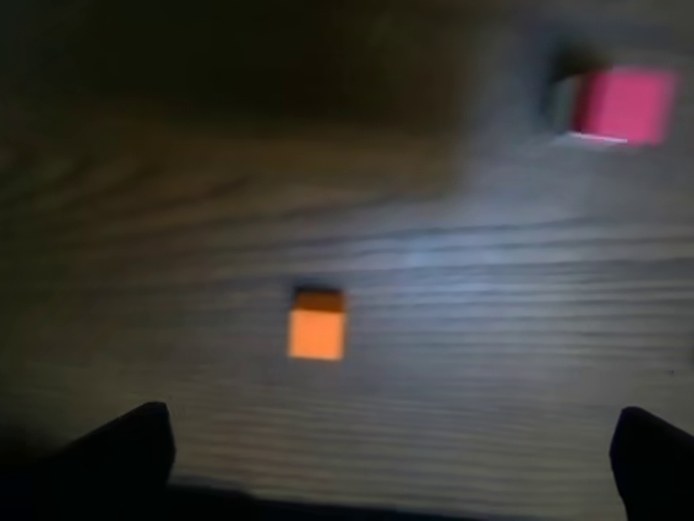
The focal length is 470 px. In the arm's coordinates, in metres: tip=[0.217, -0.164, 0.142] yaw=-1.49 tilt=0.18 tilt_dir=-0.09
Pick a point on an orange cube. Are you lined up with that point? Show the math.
Orange cube: pixel (317, 316)
Spot straight below the gripper: (385, 245)
Error right in the image ≈ -0.034 m
Error up in the image ≈ -0.034 m
Image right, in the arm's axes = (cos(yaw), sin(yaw)) = (cos(-1.49), sin(-1.49)) = (0.081, -0.997)
Image up, in the arm's axes = (-sin(yaw), cos(yaw)) = (0.997, 0.081)
Move = error right · image right + error up · image up = -0.034 · (0.081, -0.997) + (-0.034) · (0.997, 0.081) = (-0.037, 0.031) m
Goal = tip + move = (0.217, -0.164) + (-0.037, 0.031) = (0.180, -0.133) m
Length of the move = √((-0.037)² + 0.031²) = 0.048 m
Lined up (within 0.02 m)? 0.048 ≥ 0.02, so no
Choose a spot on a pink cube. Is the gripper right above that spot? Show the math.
Pink cube: pixel (625, 96)
Spot straight below the gripper: (385, 245)
Error right in the image ≈ 0.089 m
Error up in the image ≈ 0.074 m
Image right, in the arm's axes = (cos(yaw), sin(yaw)) = (cos(-1.49), sin(-1.49)) = (0.081, -0.997)
Image up, in the arm's axes = (-sin(yaw), cos(yaw)) = (0.997, 0.081)
Move = error right · image right + error up · image up = 0.089 · (0.081, -0.997) + 0.074 · (0.997, 0.081) = (0.081, -0.083) m
Goal = tip + move = (0.217, -0.164) + (0.081, -0.083) = (0.298, -0.247) m
Length of the move = √(0.081² + (-0.083)²) = 0.116 m
Lined up (within 0.02 m)? 0.116 ≥ 0.02, so no
